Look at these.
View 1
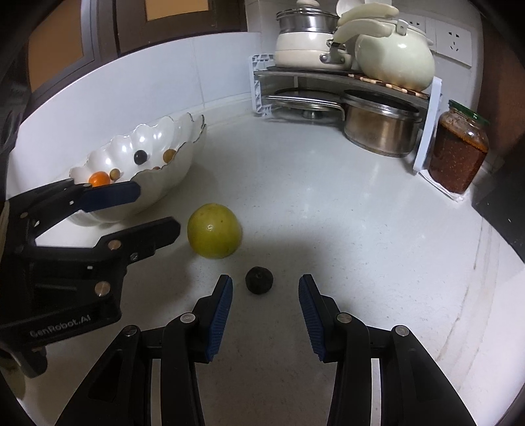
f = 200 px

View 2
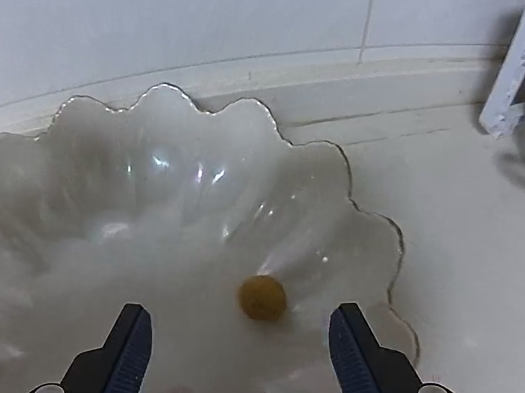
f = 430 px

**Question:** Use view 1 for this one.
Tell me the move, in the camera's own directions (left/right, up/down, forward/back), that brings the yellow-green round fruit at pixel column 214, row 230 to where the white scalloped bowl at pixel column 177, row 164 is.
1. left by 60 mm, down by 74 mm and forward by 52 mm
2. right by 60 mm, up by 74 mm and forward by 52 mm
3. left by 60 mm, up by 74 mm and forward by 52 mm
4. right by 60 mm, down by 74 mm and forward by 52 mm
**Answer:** 3

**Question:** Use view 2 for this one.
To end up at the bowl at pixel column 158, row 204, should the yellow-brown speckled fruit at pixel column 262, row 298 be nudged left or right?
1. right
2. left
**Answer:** 2

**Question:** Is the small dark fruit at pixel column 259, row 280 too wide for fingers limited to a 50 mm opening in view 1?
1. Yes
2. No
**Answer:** 2

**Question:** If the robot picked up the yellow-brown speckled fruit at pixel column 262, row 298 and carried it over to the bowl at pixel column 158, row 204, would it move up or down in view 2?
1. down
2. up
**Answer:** 2

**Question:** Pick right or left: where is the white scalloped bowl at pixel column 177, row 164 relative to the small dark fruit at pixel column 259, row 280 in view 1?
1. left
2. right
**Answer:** 1

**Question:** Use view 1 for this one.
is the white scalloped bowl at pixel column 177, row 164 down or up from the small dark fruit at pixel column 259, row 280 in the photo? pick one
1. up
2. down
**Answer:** 1

